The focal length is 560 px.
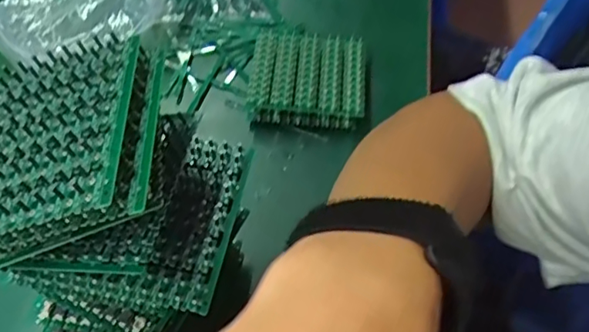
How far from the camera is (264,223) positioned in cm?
38.4

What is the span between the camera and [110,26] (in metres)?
0.44

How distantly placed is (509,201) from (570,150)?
0.144 ft

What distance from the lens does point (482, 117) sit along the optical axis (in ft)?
0.98

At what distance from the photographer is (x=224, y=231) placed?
0.855 feet

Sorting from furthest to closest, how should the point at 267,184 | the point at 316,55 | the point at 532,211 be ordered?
the point at 316,55, the point at 267,184, the point at 532,211

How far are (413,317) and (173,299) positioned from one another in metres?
0.12

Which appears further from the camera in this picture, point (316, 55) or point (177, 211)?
point (316, 55)

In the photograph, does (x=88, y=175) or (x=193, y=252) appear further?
(x=193, y=252)

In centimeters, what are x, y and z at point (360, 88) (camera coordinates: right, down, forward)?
(5.0, -5.9, 42.9)

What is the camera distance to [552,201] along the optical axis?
277 millimetres

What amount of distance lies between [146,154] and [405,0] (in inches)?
12.90

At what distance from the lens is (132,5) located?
442 millimetres

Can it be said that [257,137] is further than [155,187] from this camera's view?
Yes

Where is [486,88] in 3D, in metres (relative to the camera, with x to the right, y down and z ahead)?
(0.107, -0.043, 0.312)

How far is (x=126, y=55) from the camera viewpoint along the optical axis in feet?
0.76

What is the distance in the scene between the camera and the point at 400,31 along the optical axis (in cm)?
48.2

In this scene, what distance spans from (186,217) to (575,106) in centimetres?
19.7

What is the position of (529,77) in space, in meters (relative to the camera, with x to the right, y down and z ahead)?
(0.126, -0.047, 0.301)

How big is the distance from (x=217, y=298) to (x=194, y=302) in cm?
9.5

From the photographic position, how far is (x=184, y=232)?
10.23 inches

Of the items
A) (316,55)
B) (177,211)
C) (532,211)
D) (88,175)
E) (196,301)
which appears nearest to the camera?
(88,175)

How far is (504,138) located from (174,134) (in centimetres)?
16.6
